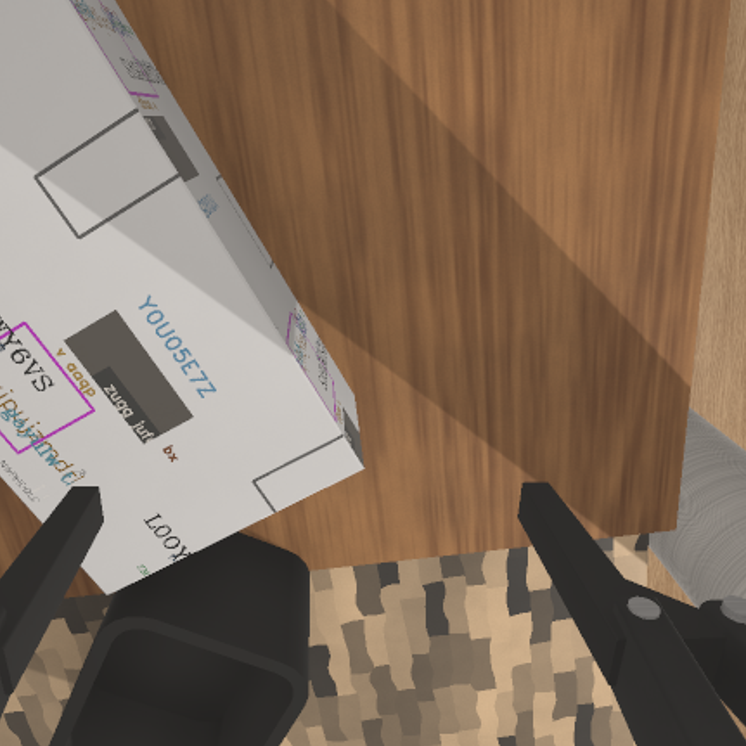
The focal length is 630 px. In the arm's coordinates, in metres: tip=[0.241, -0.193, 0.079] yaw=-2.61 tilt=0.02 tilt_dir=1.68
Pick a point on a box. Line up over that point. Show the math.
Box: at (47, 246)
Going straight down, the gripper lands at: (313, 317)
Error right in the image ≈ -0.081 m
Error up in the image ≈ 0.042 m
Image right, in the arm's axes = (cos(yaw), sin(yaw)) = (cos(-2.61), sin(-2.61)) = (-0.862, -0.507)
Image up, in the arm's axes = (-sin(yaw), cos(yaw)) = (0.507, -0.862)
Move = error right * image right + error up * image up = -0.081 * (-0.862, -0.507) + 0.042 * (0.507, -0.862) = (0.091, 0.005) m
New position = tip + move = (0.241, -0.193) + (0.091, 0.005) = (0.332, -0.188) m
Distance to move = sqrt(0.091^2 + 0.005^2) = 0.091 m
Lined up before the move (within 0.02 m)? 0.091 >= 0.02, so no
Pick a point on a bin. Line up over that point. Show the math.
Bin: at (186, 691)
Going straight down, the gripper lands at: (313, 317)
Error right in the image ≈ -0.072 m
Error up in the image ≈ -0.214 m
Image right, in the arm's axes = (cos(yaw), sin(yaw)) = (cos(-2.61), sin(-2.61)) = (-0.862, -0.507)
Image up, in the arm's axes = (-sin(yaw), cos(yaw)) = (0.507, -0.862)
Move = error right * image right + error up * image up = -0.072 * (-0.862, -0.507) + (-0.214) * (0.507, -0.862) = (-0.046, 0.221) m
New position = tip + move = (0.241, -0.193) + (-0.046, 0.221) = (0.195, 0.028) m
Distance to move = sqrt((-0.046)^2 + 0.221^2) = 0.226 m
Lined up before the move (within 0.02 m)? 0.226 >= 0.02, so no
